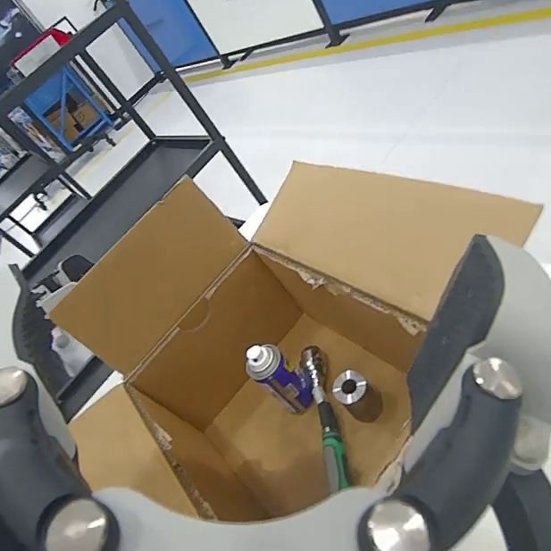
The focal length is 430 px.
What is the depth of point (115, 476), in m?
0.392
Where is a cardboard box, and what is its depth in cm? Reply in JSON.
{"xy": [348, 264], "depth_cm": 42.8}
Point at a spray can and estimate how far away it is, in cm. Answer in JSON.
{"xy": [269, 369], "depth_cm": 46.1}
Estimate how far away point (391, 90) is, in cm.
229.4
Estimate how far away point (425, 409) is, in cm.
8.5
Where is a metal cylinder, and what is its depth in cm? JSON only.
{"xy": [353, 392], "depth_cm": 47.5}
